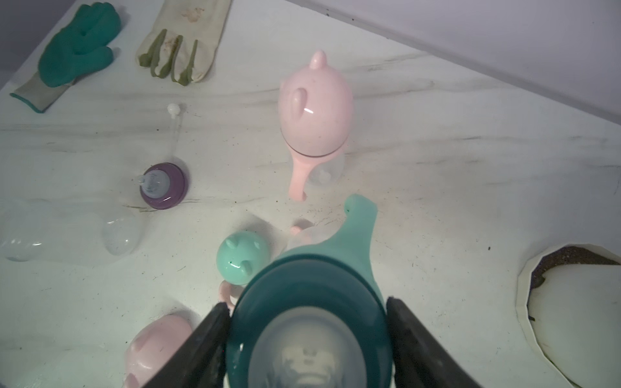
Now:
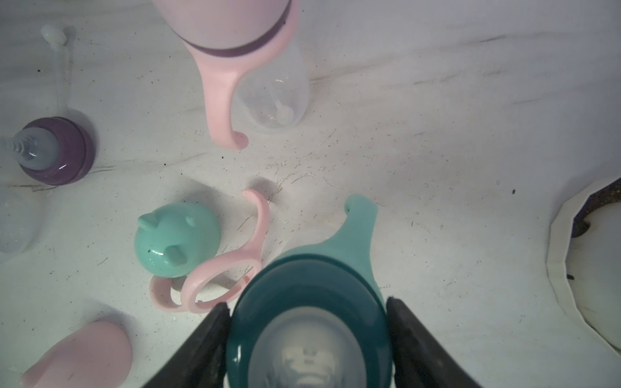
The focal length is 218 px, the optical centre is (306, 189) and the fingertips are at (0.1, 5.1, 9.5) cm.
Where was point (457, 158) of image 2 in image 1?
[446, 219]
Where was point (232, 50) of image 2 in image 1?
[314, 155]
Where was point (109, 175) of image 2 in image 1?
[195, 205]
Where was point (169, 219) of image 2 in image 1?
[244, 242]
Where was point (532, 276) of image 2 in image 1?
[505, 316]
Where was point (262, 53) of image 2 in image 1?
[328, 156]
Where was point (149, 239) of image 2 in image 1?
[229, 254]
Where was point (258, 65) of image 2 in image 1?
[325, 162]
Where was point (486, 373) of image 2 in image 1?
out of view
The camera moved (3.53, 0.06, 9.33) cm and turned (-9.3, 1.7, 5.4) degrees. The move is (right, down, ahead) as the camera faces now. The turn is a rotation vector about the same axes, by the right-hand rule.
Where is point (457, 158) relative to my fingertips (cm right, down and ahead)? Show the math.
In image 1: (446, 219)
Lens distortion: small
Without the rotation = (446, 219) rotated by (9.3, -1.7, -5.4) degrees = (437, 171)
Disparity in x = 437 - 457 = -20 px
Pixels from centre = 437 - 306 = 131 px
Depth = (focal length * move right - pixels from centre * move ahead) / disparity = (218 * 3.53 - 131 * 9.33) / (-20) = (769.54 - 1222.23) / (-20) = -452.69 / (-20) = 22.6 cm
Right of the camera ≈ 15.7 cm
Down from the camera ≈ -3.0 cm
Offset = (right, down, depth) - fingertips = (15.7, -3.0, 22.6) - (0.1, 5.1, 9.5) = (15.6, -8.1, 13.1) cm
Would the fingertips close on that exact spot? no
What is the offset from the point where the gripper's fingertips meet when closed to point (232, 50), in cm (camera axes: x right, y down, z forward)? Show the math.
In image 1: (314, 155)
Lens distortion: small
Without the rotation = (314, 155) rotated by (9.3, -1.7, -5.4) degrees = (303, 117)
Disparity in x = 303 - 232 = 71 px
Pixels from centre = 303 - 306 = -3 px
Depth = (focal length * move right - pixels from centre * move ahead) / disparity = (218 * 3.53 - (-3) * 9.33) / 71 = (769.54 - (-27.99)) / 71 = 797.53 / 71 = 11.2 cm
Right of the camera ≈ -3.8 cm
Down from the camera ≈ -6.7 cm
Offset = (right, down, depth) - fingertips = (-3.8, -6.7, 11.2) - (0.1, 5.1, 9.5) = (-3.9, -11.8, 1.7) cm
Would the fingertips close on that exact spot? no
